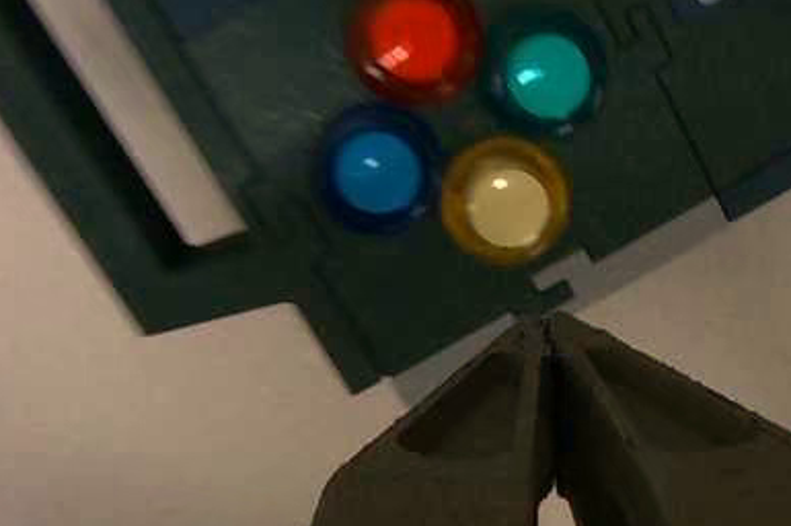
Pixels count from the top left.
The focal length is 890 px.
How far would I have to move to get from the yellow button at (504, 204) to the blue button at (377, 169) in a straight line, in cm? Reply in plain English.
The actual distance between the yellow button at (504, 204) and the blue button at (377, 169) is close to 3.2 cm.
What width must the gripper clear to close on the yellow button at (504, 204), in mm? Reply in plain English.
The yellow button at (504, 204) has a width of 32 mm.
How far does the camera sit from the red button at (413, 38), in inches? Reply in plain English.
The distance from the camera to the red button at (413, 38) is 8.3 in.
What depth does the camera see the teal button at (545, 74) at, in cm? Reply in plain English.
From the lens, the teal button at (545, 74) is about 21.5 cm away.
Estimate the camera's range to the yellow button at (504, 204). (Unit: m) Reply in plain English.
The yellow button at (504, 204) appears at a camera distance of 0.221 m.
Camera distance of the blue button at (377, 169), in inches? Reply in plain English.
Relative to the camera, the blue button at (377, 169) sits at a depth of 8.5 in.
